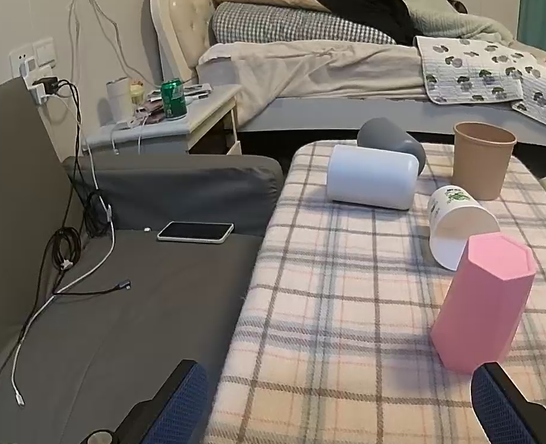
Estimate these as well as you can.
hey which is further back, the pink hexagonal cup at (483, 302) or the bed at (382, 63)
bed
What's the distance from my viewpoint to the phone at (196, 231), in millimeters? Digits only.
794
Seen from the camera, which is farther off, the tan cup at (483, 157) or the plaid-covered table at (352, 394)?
tan cup
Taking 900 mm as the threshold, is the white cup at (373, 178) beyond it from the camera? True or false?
False
